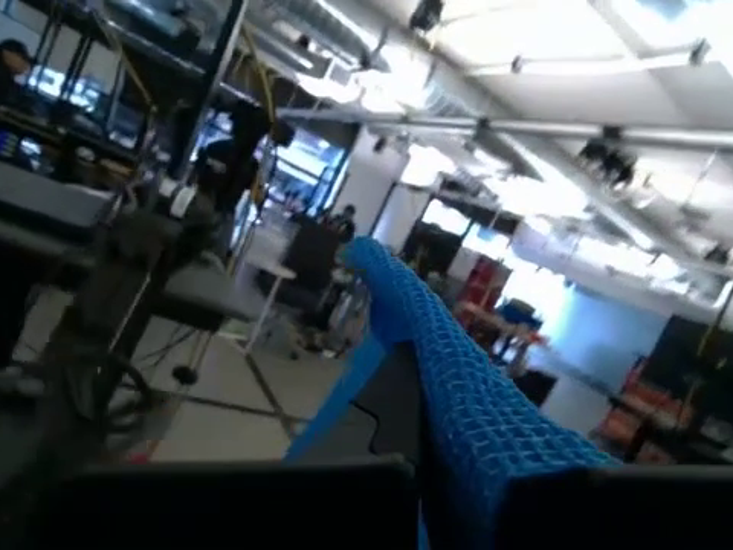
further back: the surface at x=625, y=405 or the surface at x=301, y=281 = The surface at x=301, y=281.
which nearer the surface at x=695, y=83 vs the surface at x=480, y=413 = The surface at x=480, y=413.
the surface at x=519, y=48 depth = 401 centimetres.
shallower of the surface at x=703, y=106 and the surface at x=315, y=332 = The surface at x=703, y=106.
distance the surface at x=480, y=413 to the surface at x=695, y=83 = 416 centimetres.
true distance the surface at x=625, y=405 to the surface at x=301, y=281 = 235 centimetres.
